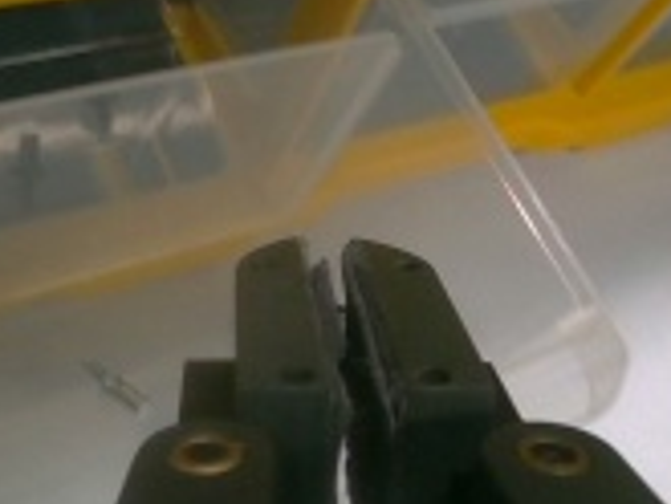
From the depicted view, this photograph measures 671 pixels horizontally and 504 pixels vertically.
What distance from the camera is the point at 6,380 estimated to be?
21.0 cm

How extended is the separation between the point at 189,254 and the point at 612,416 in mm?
137

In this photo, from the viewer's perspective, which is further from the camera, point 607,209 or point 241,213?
point 607,209

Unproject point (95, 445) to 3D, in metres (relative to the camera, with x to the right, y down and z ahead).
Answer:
(-0.059, 0.047, 0.211)

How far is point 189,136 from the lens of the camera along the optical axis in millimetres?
170

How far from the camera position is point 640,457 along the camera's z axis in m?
0.269

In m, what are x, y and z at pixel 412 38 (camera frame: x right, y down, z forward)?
(0.014, -0.041, 0.173)

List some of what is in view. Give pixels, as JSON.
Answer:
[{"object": "clear drawer", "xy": [197, 262]}]

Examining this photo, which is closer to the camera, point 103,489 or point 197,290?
point 103,489

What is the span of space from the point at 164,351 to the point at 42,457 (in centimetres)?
4.1

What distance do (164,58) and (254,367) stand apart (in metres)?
0.182

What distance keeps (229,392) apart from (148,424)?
0.139 m

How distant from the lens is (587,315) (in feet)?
0.495

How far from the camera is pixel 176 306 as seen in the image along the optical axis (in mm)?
236

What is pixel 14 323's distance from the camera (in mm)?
216

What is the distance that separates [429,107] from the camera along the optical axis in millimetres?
173

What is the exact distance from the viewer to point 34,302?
221 mm

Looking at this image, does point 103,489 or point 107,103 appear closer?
point 107,103
